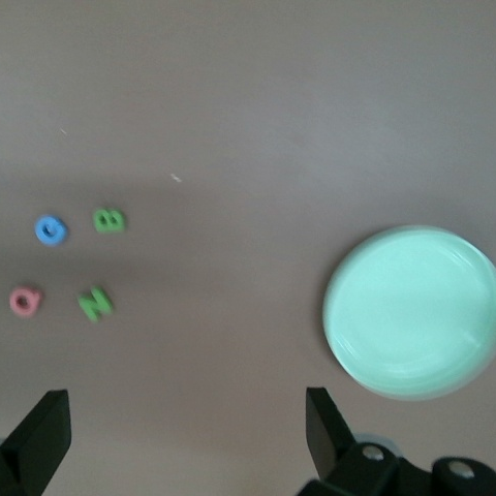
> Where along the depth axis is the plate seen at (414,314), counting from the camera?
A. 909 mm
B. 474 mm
B.
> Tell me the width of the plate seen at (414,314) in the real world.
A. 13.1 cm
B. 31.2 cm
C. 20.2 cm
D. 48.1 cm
C.
